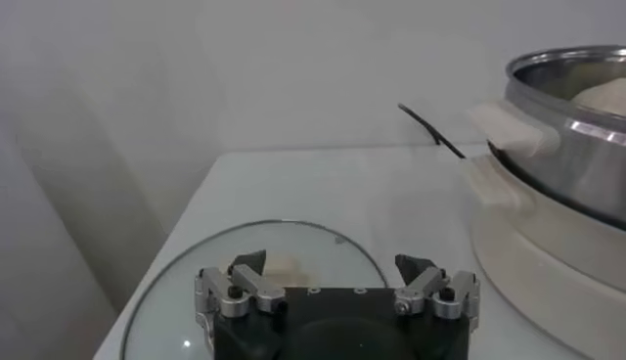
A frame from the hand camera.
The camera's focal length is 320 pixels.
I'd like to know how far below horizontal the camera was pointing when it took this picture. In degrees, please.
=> 33
